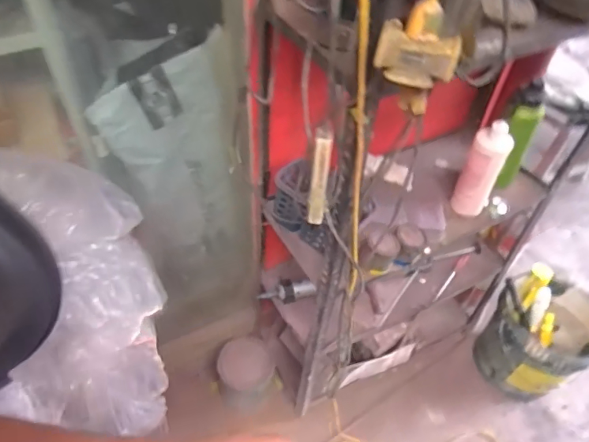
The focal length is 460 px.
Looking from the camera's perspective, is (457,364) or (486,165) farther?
(457,364)

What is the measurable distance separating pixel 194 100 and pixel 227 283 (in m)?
0.62

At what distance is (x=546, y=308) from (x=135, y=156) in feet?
4.07

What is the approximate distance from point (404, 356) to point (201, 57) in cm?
100.4

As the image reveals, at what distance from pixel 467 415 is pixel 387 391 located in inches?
9.81

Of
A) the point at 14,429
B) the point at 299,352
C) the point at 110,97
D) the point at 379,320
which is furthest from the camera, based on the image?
the point at 299,352

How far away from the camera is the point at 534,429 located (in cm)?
142.8

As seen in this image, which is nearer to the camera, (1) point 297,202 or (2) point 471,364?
(1) point 297,202

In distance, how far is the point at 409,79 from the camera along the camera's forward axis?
20.45 inches

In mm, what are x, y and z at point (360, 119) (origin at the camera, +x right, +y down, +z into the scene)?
(83, -130, 598)

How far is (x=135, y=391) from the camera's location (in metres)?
0.75

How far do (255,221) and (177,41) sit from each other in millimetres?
499

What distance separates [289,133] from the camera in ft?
3.31

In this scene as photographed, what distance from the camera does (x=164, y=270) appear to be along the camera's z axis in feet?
4.01

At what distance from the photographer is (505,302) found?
4.745ft

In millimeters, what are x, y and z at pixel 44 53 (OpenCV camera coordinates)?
(-402, -269, 721)

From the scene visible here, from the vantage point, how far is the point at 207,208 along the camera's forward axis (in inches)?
43.09

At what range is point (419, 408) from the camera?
4.777 feet

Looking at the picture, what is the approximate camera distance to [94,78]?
763 mm

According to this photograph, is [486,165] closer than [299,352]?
Yes

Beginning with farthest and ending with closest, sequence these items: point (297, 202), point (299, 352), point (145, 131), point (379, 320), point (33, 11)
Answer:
1. point (299, 352)
2. point (379, 320)
3. point (297, 202)
4. point (145, 131)
5. point (33, 11)

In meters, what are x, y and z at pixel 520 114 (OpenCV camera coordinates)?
(0.500, -0.237, 1.060)

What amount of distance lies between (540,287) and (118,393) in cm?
121.7
